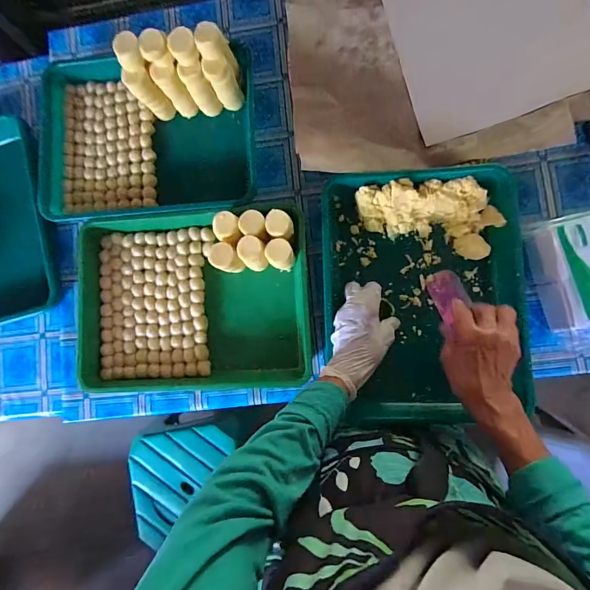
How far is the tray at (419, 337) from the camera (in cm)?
51.5
